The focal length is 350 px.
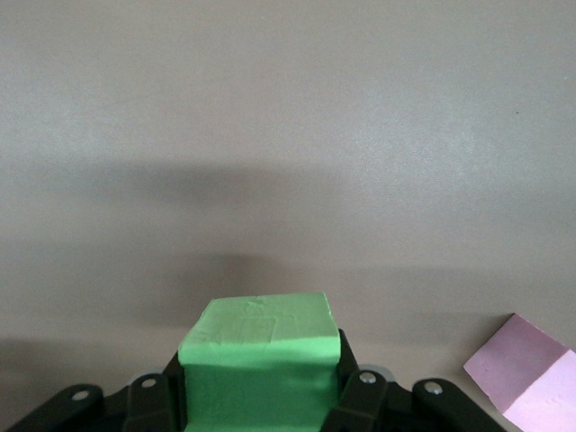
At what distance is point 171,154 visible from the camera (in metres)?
0.27

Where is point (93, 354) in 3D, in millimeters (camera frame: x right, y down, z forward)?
(-173, 120, 303)

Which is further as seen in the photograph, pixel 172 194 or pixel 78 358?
pixel 78 358

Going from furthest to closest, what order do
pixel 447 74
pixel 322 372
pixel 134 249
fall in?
1. pixel 134 249
2. pixel 447 74
3. pixel 322 372

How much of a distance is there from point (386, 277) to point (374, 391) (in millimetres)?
182

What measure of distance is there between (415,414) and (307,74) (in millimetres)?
230

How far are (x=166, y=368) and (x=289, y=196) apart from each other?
0.17 meters

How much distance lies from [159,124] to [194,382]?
211 millimetres

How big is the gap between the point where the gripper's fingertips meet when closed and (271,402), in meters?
0.05

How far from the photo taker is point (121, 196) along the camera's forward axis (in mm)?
281

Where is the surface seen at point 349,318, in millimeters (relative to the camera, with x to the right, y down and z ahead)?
(49, 83, 287)

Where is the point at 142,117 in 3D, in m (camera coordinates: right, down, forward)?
(-0.115, -0.078, 0.271)

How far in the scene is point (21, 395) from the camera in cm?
31.3

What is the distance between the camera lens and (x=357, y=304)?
0.934 ft

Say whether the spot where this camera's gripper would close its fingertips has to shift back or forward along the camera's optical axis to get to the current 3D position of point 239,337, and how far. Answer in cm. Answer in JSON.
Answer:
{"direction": "back", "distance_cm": 4.2}

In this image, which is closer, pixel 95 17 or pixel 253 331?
pixel 253 331

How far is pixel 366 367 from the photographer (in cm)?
28.6

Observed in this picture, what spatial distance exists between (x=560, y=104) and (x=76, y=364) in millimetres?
445

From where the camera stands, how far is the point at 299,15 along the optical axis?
0.25m

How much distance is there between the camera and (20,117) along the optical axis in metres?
0.28

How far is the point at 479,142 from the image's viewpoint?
0.26 m

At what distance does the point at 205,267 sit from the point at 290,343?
0.18 meters

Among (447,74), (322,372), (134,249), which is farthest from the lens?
(134,249)

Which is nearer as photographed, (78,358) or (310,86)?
(310,86)

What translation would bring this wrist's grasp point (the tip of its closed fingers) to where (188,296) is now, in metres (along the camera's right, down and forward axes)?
(-0.074, 0.007, 0.127)

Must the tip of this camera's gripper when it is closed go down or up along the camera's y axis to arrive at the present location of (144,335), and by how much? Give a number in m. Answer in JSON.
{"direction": "down", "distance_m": 0.042}

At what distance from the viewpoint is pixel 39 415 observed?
96mm
